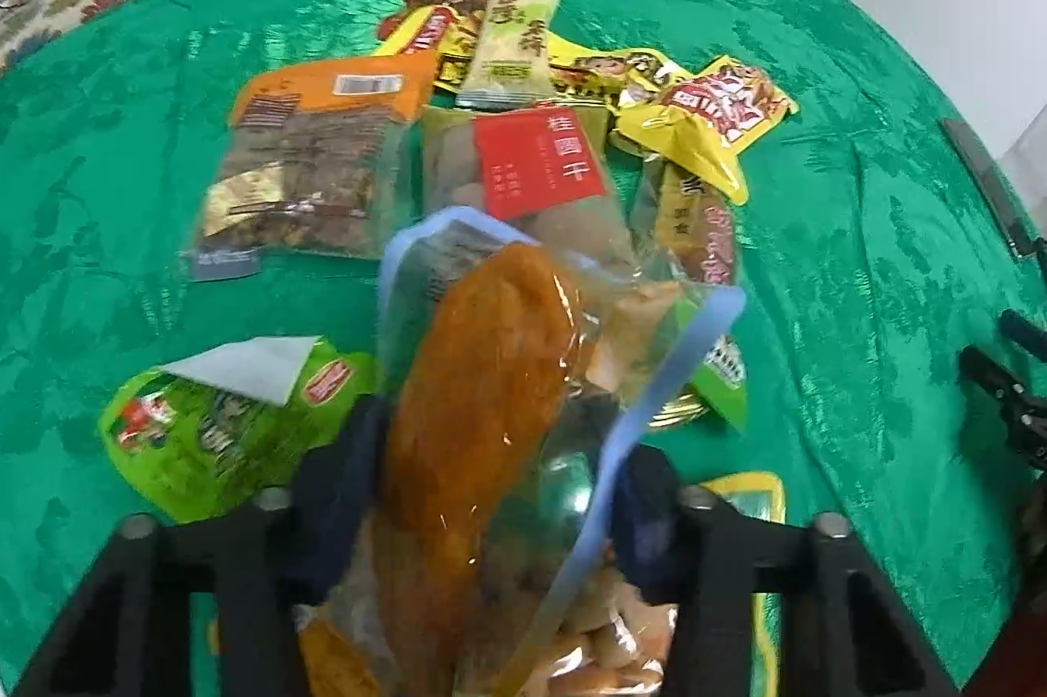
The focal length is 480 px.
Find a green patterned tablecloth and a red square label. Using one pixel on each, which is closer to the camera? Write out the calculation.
Green patterned tablecloth: pixel (86, 215), depth: about 18.4 cm
Red square label: pixel (522, 169), depth: about 13.8 cm
Comparison: 13.8 < 18.4
Answer: red square label
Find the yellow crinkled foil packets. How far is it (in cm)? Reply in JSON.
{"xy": [702, 115], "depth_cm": 18.3}
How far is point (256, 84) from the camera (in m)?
0.217
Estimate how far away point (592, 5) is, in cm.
28.1
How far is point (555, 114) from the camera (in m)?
0.148
